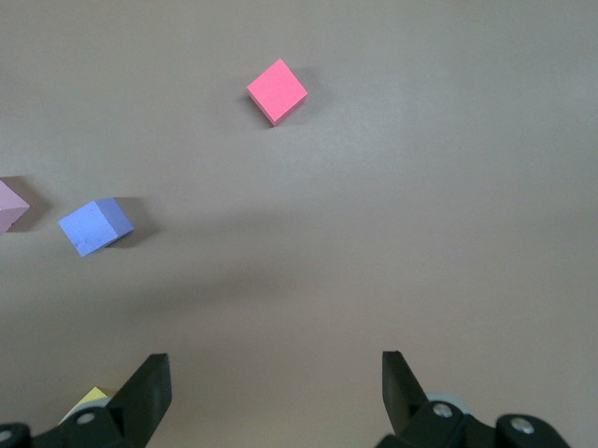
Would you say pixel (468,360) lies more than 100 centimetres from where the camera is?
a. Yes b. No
b.
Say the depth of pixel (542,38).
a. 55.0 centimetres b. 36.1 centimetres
a.
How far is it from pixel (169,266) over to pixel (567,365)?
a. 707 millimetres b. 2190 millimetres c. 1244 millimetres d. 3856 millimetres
a.
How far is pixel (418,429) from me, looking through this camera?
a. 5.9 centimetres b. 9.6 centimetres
b.
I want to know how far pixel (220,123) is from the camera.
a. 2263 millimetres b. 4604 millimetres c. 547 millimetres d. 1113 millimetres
c.
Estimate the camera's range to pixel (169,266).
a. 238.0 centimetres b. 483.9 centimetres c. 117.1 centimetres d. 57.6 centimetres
d.
